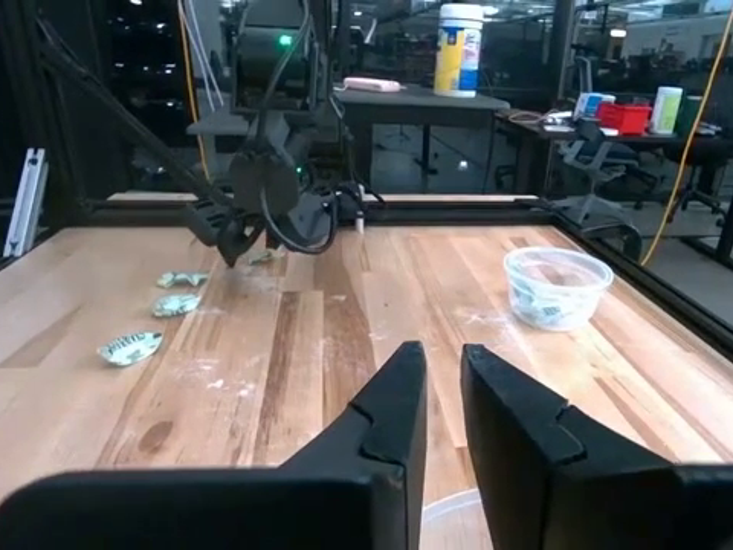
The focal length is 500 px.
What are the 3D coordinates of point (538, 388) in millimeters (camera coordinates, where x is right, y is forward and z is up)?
(29, 81, -19)

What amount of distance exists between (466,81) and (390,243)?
31.76 inches

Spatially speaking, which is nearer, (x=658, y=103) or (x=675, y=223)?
(x=658, y=103)

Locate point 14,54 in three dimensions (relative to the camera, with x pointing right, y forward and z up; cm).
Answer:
(-41.5, 61.3, 26.1)

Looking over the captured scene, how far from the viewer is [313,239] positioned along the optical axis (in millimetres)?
517

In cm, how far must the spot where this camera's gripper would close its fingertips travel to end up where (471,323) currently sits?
39.1

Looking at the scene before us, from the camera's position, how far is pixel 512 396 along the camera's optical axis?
0.077 meters

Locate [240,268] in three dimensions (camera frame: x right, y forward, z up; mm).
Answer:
(-149, 603, 8)

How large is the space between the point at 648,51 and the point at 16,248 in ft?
12.797

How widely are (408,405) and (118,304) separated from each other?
506 mm

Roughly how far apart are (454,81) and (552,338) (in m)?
1.021

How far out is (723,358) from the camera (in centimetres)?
42.9

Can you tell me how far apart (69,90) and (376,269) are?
456 millimetres

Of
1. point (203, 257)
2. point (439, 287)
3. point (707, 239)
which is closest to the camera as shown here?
point (439, 287)

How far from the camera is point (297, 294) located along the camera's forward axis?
1.775 feet

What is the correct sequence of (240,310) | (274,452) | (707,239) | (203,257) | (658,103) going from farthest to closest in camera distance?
(707,239) > (658,103) > (203,257) > (240,310) > (274,452)

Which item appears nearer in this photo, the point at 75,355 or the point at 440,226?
the point at 75,355

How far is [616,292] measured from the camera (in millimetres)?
554

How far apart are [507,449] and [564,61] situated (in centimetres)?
355.7

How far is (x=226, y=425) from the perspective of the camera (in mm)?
354

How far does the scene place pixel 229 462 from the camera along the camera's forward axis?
322mm

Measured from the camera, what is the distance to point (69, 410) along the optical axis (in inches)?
14.43

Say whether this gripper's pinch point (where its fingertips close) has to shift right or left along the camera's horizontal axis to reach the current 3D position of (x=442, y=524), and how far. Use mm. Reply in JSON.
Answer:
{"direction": "right", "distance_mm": 25}

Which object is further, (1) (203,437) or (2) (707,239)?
(2) (707,239)

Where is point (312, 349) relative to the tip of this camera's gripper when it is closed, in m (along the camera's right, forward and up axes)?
(-0.065, 0.335, -0.047)

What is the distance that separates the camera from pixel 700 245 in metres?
3.016

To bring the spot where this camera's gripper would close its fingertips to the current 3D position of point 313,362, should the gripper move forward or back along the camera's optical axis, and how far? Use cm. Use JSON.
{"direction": "forward", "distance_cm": 31.5}
